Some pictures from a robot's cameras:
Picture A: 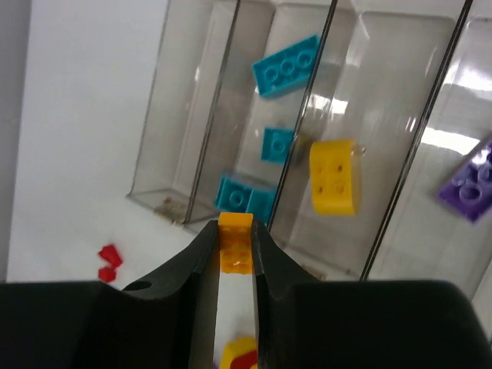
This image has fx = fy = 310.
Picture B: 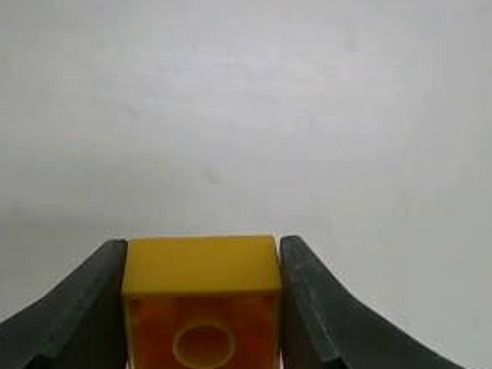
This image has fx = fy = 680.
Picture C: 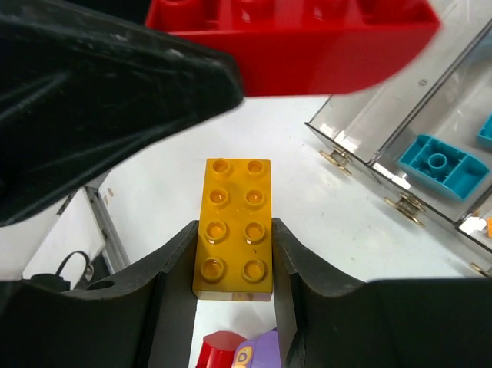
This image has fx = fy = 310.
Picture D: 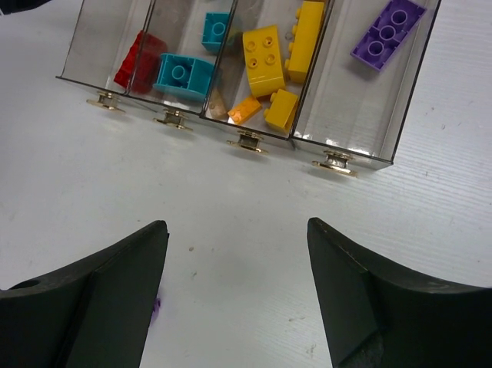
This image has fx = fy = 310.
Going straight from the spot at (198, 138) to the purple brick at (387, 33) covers 20.5 centimetres.
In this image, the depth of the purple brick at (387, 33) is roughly 26.6 centimetres.
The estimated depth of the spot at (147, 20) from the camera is 27.7 centimetres.
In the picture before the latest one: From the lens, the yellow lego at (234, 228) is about 13.1 centimetres away.
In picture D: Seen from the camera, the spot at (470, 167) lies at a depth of 26.4 centimetres.
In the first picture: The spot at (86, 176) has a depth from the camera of 45.2 centimetres.
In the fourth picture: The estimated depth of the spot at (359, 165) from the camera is 28.4 centimetres.
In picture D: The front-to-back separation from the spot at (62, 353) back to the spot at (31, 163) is 31.3 centimetres.
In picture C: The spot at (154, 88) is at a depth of 6.6 centimetres.
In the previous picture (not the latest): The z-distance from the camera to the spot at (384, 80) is 7.5 centimetres.
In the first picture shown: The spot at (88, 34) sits 42.5 centimetres from the camera.
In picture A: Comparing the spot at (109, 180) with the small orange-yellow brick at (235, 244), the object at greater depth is the spot at (109, 180).
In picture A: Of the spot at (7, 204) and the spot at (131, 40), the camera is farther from the spot at (7, 204).
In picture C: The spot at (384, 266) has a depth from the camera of 28.6 centimetres.
